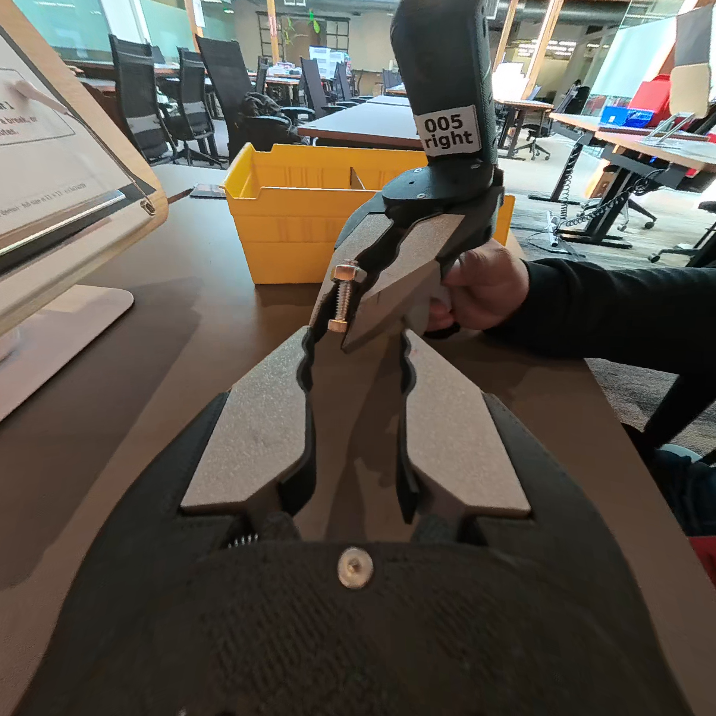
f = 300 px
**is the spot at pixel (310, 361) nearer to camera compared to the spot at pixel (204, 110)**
Yes.

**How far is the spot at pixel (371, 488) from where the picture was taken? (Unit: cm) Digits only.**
18.1

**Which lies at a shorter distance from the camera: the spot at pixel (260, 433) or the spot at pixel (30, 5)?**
spot at pixel (260, 433)

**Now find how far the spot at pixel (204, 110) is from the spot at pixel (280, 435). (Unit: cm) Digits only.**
422.6

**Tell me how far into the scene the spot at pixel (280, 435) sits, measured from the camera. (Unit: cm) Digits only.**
7.9

